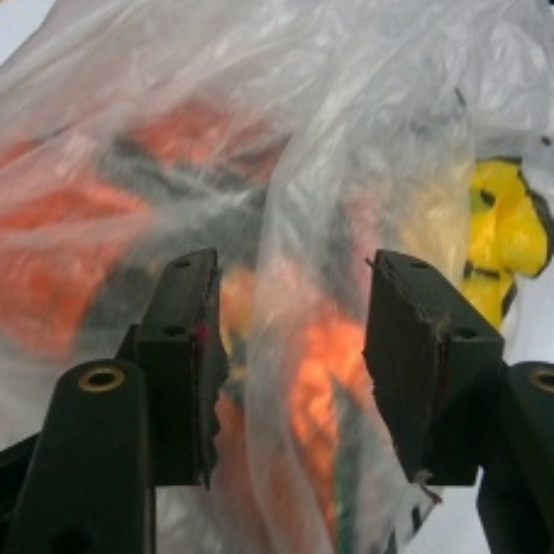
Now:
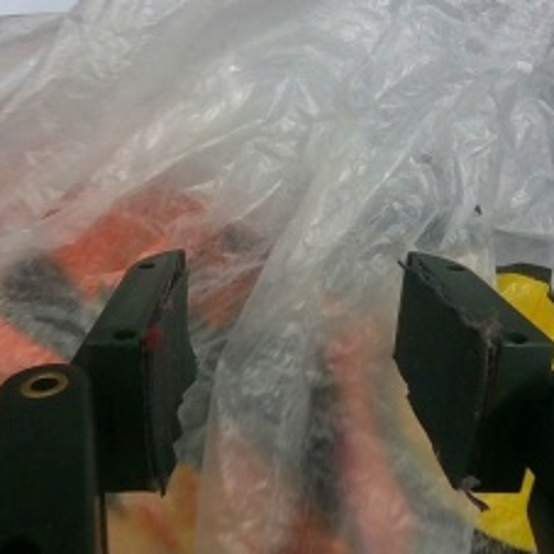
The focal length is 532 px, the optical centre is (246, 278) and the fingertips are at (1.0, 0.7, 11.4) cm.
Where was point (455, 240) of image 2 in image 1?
[445, 128]
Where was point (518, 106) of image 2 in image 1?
[497, 29]
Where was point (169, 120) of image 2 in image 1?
[233, 36]
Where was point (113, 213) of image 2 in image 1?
[195, 91]
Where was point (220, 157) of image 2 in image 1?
[271, 61]
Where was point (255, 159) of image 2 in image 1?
[296, 65]
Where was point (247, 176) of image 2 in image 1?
[290, 77]
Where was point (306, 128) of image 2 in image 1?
[334, 43]
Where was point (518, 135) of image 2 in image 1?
[497, 52]
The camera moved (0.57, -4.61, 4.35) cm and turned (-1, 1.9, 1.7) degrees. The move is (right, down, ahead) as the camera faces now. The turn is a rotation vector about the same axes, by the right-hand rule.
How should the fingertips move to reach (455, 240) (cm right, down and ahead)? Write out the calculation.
Match in image 1: (445, 128)
Lens distortion: small
Without the rotation = (445, 128) rotated by (1, -1.9, -1.7) degrees = (421, 114)
Disparity in y = 114 - 240 = -126 px
Pixels from centre = 114 - 278 = -164 px
Depth = (focal length * move down - pixels from centre * move ahead) / disparity = (532 * (-4.61) - (-164) * 4.35) / (-126) = (-2452.52 - (-713.4)) / (-126) = -1739.12 / (-126) = 13.8 cm
Right of the camera = (x - centre x) * depth / focal length = (455 - 246) * 13.8 / 532 = 5.4 cm
Down from the camera = (y - centre y) * depth / focal length = (240 - 278) * 13.8 / 532 = -1.0 cm
From the fingertips = (right, down, depth) - fingertips = (5.4, -1.0, 13.8) - (1.0, 0.7, 11.4) = (4.4, -1.7, 2.4) cm
Between the fingers? no
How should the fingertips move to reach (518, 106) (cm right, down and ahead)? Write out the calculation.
Match in image 1: (497, 29)
Lens distortion: small
Without the rotation = (497, 29) rotated by (1, -1.9, -1.7) degrees = (470, 14)
Disparity in y = 14 - 106 = -92 px
Pixels from centre = 14 - 278 = -264 px
Depth = (focal length * move down - pixels from centre * move ahead) / disparity = (532 * (-4.61) - (-264) * 4.35) / (-92) = (-2452.52 - (-1148.4)) / (-92) = -1304.12 / (-92) = 14.2 cm
Right of the camera = (x - centre x) * depth / focal length = (518 - 246) * 14.2 / 532 = 7.3 cm
Down from the camera = (y - centre y) * depth / focal length = (106 - 278) * 14.2 / 532 = -4.6 cm
From the fingertips = (right, down, depth) - fingertips = (7.3, -4.6, 14.2) - (1.0, 0.7, 11.4) = (6.3, -5.3, 2.8) cm
Between the fingers? no
